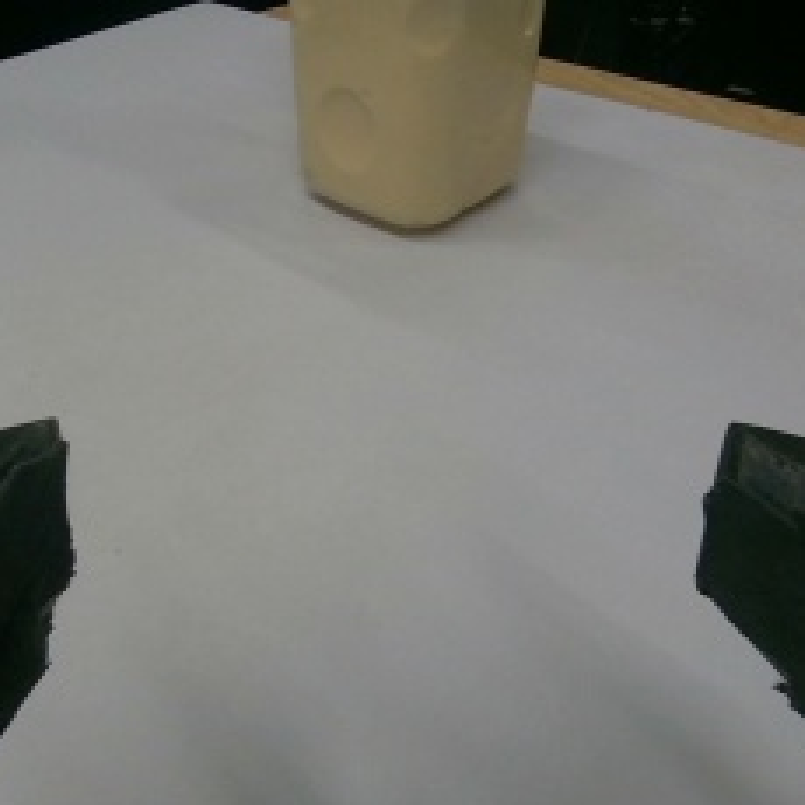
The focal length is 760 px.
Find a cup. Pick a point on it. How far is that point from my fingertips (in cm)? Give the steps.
Where the fingertips would meet: pixel (366, 463), depth ≈ 11.2 cm
Cup: pixel (418, 103), depth ≈ 28.2 cm
Forward = object depth - fingertip depth = 28.2 - 11.2 = 17.0 cm
Right of the fingertips ≈ 3.3 cm
Down from the fingertips ≈ -12.4 cm
Straight-line distance = √(forward² + right² + down²) = √(17.0² + 3.3² + (-12.4)²) = 21.3 cm
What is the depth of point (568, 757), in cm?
16.0
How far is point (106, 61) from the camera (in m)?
0.53
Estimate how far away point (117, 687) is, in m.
0.18
